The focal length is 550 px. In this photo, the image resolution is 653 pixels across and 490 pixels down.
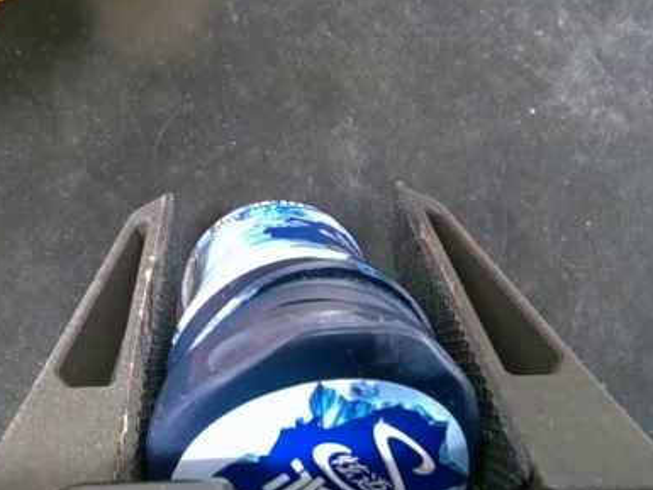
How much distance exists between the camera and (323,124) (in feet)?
0.552

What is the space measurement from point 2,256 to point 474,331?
115 mm

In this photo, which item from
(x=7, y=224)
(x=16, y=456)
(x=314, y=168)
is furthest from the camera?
(x=314, y=168)

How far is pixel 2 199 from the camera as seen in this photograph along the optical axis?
13.3cm

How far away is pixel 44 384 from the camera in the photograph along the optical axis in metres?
0.069

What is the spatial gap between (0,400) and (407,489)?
10.9 cm

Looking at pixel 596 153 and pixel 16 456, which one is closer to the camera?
pixel 16 456

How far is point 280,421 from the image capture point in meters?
0.061

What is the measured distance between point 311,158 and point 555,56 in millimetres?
99

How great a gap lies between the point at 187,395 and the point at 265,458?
12 millimetres

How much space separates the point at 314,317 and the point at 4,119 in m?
0.118

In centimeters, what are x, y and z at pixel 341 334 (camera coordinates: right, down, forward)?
(0.1, 1.0, 6.2)

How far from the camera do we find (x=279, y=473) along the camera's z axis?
0.066m

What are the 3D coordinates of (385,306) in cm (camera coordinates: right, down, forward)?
(0.7, 0.8, 7.4)

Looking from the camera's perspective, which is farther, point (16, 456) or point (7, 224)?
point (7, 224)

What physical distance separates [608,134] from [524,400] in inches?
6.32

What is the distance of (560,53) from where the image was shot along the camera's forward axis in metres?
0.203

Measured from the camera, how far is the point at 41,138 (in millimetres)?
137

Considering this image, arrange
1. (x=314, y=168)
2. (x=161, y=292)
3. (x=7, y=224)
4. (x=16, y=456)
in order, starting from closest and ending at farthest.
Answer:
1. (x=16, y=456)
2. (x=161, y=292)
3. (x=7, y=224)
4. (x=314, y=168)

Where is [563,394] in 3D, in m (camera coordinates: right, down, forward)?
(0.031, 0.020, 0.078)

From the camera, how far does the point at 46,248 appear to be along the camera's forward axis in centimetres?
13.6

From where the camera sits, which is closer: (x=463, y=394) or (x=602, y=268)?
(x=463, y=394)

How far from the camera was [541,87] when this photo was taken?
19.9 centimetres
